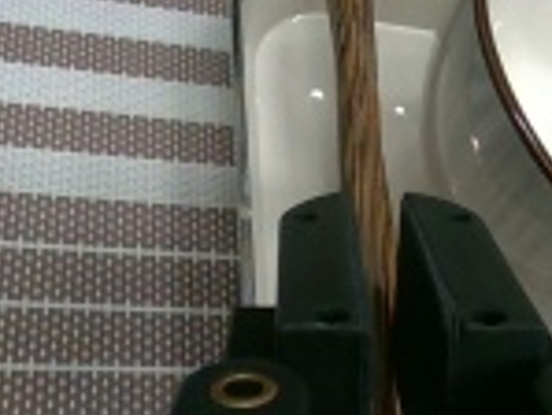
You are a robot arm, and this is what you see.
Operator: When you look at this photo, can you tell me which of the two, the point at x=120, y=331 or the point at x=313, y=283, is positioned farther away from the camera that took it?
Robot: the point at x=120, y=331
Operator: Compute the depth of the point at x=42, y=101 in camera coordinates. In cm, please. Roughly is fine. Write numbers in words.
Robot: eighteen centimetres
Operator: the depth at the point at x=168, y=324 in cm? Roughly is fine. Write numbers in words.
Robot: sixteen centimetres
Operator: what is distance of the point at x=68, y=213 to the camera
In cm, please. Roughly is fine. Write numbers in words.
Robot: seventeen centimetres
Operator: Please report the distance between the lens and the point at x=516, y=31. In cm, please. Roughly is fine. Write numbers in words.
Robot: seventeen centimetres
